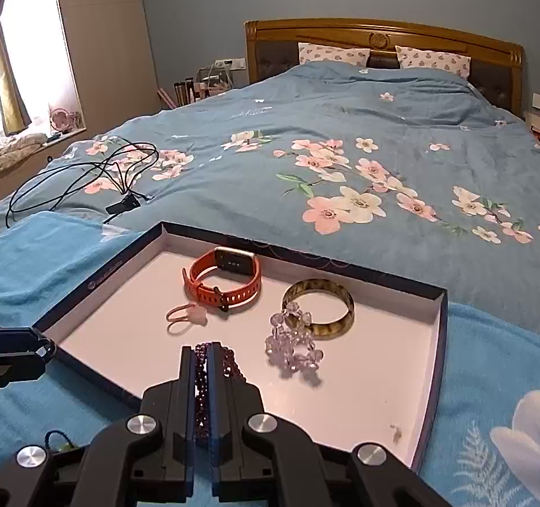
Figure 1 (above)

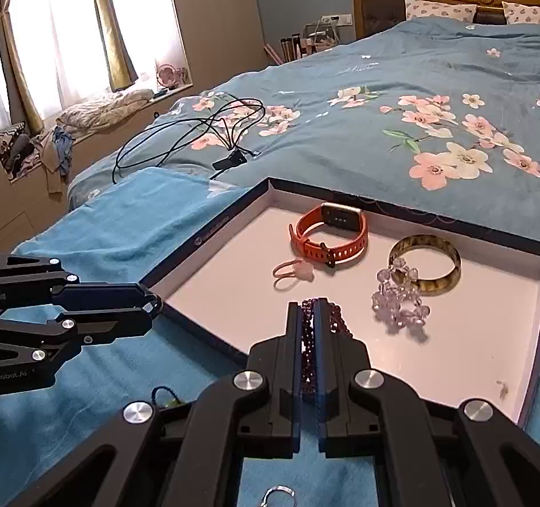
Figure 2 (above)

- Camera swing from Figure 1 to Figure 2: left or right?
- left
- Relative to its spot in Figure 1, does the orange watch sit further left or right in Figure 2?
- right
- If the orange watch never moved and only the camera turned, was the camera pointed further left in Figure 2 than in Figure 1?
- yes
